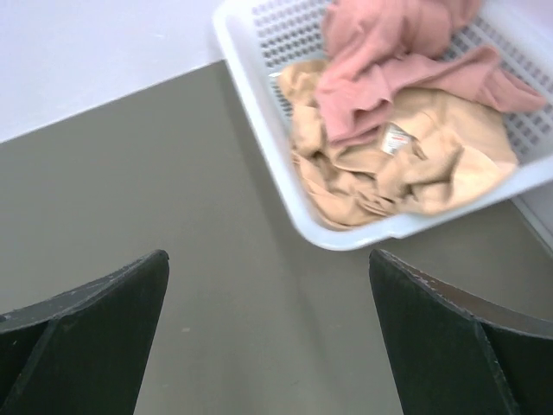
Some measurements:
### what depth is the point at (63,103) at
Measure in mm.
Maybe 500 millimeters.

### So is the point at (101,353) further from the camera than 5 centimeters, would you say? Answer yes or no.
yes

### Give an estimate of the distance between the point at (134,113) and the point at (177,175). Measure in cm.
About 14.6 centimeters, straight-line.

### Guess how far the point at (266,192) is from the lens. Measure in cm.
Somewhere near 39.2 centimeters.

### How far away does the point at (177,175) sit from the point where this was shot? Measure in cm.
Somewhere near 42.6 centimeters.

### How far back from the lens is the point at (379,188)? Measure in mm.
Looks like 302 millimeters.

